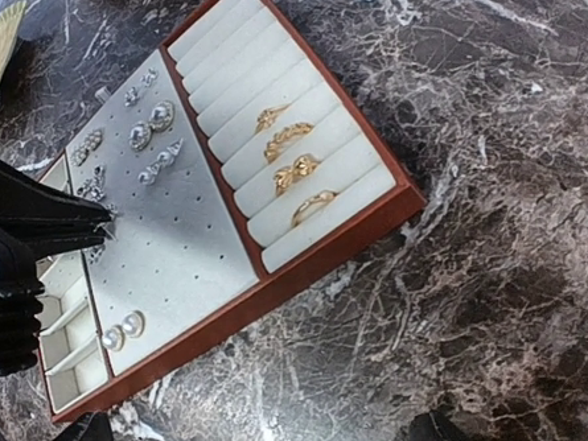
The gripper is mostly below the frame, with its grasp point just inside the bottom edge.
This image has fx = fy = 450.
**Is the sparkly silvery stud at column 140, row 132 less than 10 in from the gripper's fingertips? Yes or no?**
Yes.

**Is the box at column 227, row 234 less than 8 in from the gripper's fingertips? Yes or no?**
Yes.

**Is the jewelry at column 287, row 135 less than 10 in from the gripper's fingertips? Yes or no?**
Yes.

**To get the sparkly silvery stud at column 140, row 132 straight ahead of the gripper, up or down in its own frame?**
Up.

